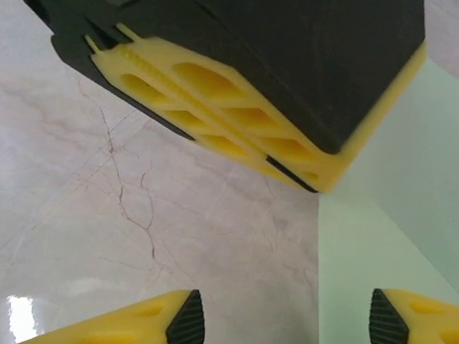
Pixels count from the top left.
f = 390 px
the paper seen at [420, 218] left or right of hand = Right
